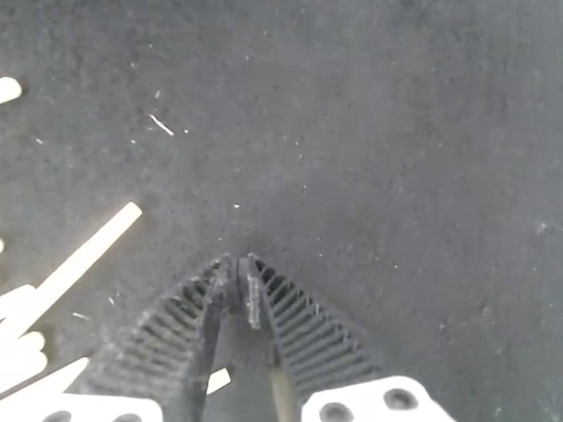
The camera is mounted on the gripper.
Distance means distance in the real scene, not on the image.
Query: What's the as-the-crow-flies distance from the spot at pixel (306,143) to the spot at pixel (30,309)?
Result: 0.095 metres
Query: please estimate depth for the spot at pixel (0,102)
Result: 0.116 metres
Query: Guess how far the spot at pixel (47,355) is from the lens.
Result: 0.122 metres
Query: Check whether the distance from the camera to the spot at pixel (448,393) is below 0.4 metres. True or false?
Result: true
